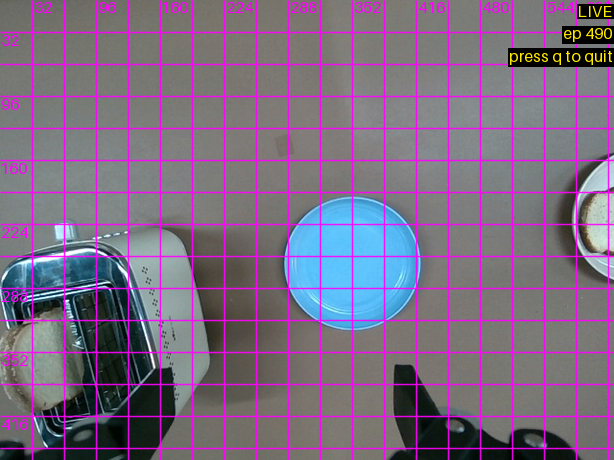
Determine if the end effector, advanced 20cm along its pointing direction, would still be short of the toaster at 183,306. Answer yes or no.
Yes
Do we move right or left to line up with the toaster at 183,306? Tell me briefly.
My answer: left.
